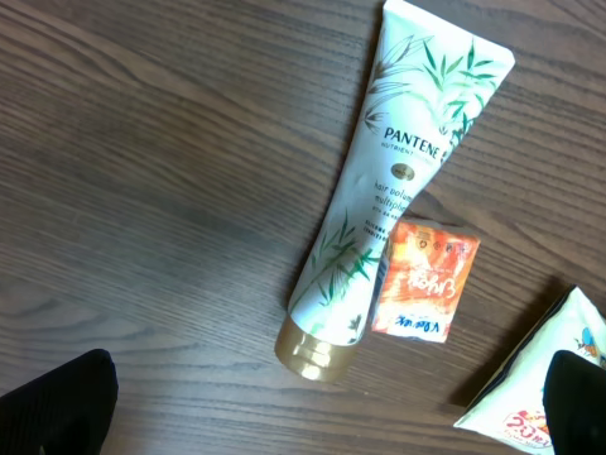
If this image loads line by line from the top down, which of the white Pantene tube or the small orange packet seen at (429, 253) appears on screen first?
the white Pantene tube
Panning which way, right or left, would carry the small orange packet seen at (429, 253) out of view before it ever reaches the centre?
left
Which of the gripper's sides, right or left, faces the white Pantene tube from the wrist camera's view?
right
